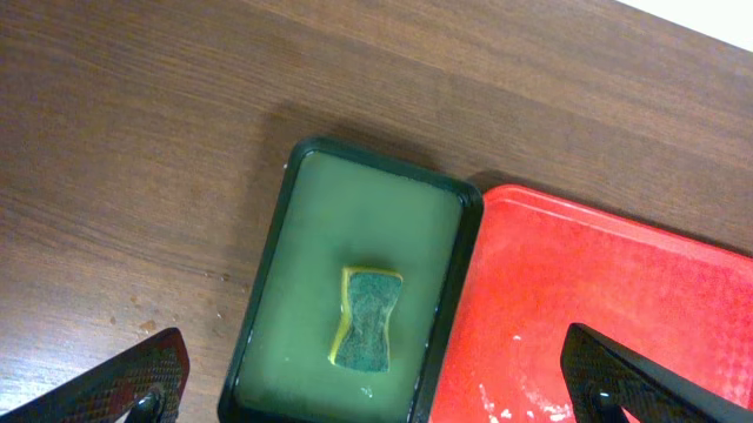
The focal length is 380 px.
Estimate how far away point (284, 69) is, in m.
0.384
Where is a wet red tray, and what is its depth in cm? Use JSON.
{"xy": [571, 264], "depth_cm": 42.2}
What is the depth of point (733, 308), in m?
0.455
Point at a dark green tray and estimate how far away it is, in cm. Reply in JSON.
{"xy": [472, 216], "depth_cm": 37.8}
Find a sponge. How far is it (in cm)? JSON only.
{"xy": [359, 353], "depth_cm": 35.2}
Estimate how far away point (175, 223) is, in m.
0.360
